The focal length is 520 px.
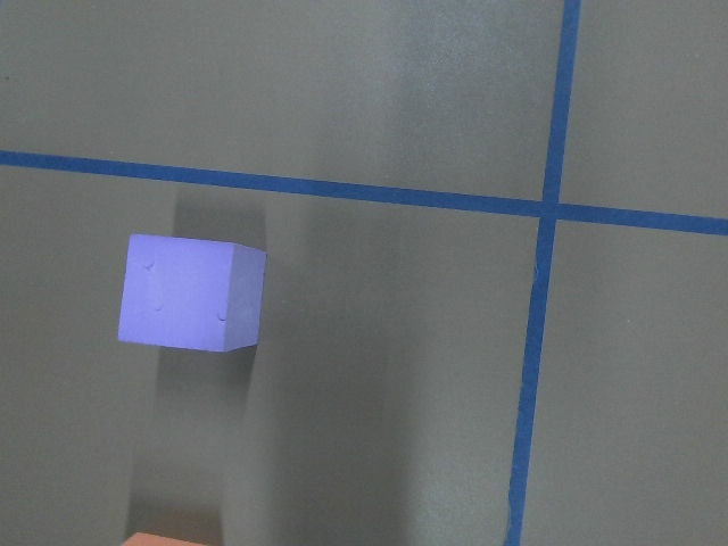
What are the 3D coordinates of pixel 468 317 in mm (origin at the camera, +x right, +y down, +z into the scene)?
(65, 29, 329)

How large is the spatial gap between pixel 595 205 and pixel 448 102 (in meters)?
0.112

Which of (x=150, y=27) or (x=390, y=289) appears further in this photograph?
(x=150, y=27)

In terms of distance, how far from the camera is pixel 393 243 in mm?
337

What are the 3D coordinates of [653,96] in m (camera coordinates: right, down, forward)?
(0.179, -0.108, 0.324)

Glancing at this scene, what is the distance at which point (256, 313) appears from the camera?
33.5 centimetres

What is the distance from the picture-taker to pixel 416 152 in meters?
0.338

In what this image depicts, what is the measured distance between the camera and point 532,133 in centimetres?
33.0

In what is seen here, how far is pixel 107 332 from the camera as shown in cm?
35.5

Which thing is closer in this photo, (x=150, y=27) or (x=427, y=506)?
(x=427, y=506)

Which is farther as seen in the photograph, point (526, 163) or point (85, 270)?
point (85, 270)

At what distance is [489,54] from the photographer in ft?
1.101

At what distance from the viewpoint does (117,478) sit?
349 millimetres

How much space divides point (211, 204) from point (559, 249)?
0.745 ft

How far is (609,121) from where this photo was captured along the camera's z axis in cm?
32.6

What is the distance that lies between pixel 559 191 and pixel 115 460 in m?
0.338

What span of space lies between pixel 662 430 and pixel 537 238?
13.7cm

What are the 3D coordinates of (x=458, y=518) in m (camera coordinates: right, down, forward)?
(0.059, 0.153, 0.324)

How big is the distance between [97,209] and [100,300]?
2.46 inches

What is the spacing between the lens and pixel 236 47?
354 millimetres

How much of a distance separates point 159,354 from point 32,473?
4.80 inches
